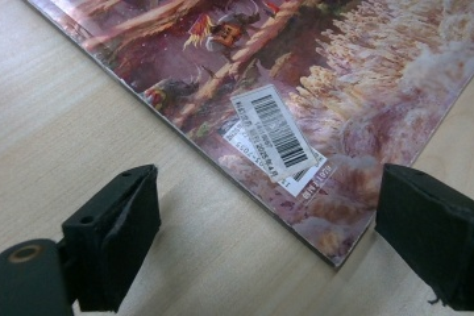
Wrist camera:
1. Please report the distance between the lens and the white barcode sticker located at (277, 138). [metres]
The white barcode sticker located at (277, 138) sits about 0.111 metres away.
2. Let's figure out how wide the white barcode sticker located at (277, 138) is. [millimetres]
About 19 millimetres across.
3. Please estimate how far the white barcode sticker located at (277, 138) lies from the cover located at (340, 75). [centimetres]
Estimated: 4.3 centimetres.
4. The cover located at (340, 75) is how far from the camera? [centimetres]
12.5 centimetres or so.
